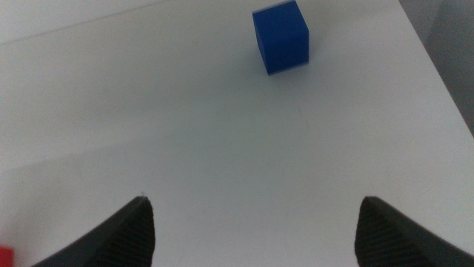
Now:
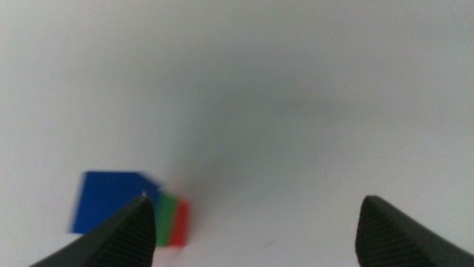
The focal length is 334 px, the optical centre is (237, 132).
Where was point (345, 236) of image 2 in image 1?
[202, 211]
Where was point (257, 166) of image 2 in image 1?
[99, 168]
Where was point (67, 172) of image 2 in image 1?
out of view
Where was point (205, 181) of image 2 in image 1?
[43, 202]
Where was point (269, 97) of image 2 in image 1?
[107, 94]
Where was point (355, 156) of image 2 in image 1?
[201, 124]
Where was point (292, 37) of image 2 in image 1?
[124, 31]
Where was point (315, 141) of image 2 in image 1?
[159, 122]
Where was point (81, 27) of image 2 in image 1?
out of view
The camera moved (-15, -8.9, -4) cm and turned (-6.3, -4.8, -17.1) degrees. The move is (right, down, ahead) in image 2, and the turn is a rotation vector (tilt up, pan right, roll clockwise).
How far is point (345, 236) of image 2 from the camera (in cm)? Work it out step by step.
Same point in image 1: (202, 211)
Lens distortion: small
With the camera's turn undone = (202, 211) rotated by (6.3, 4.8, 17.1) degrees = (214, 164)
Disparity in x = 214 − 345 = -131 px
Pixels from centre = 214 − 237 = -23 px
Depth = (focal length × move right − pixels from centre × move ahead) / disparity = (334 × (-15) − (-23) × (-4)) / (-131) = (-5010 − 92) / (-131) = -5102 / (-131) = 38.9 cm
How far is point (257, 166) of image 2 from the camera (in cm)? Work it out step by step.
Same point in image 1: (99, 168)
Lens distortion: small
With the camera's turn undone = (99, 168) rotated by (6.3, 4.8, 17.1) degrees = (131, 94)
Disparity in x = 131 − 257 = -126 px
Pixels from centre = 131 − 237 = -106 px
Depth = (focal length × move right − pixels from centre × move ahead) / disparity = (334 × (-15) − (-106) × (-4)) / (-126) = (-5010 − 424) / (-126) = -5434 / (-126) = 43.1 cm
